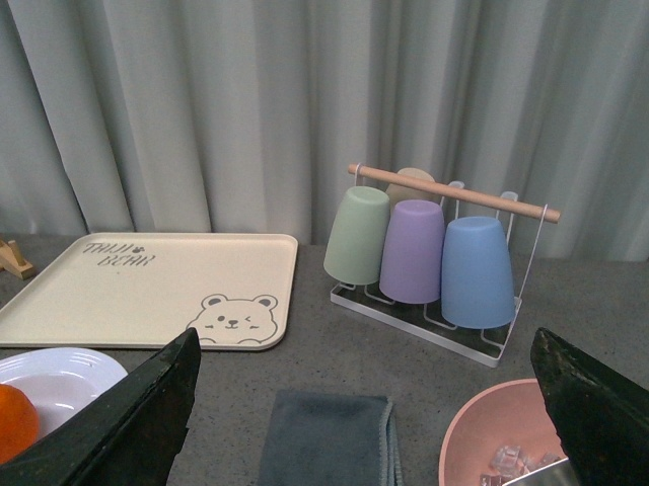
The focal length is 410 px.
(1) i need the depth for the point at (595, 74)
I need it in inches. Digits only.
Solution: 22.0
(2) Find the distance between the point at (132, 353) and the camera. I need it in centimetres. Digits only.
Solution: 48.3
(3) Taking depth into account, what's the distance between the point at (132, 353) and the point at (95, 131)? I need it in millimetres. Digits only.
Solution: 358
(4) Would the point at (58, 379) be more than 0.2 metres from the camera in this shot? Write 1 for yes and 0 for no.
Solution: 1
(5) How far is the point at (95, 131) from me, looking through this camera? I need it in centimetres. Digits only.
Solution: 61.8
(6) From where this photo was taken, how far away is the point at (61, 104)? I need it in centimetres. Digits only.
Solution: 58.3
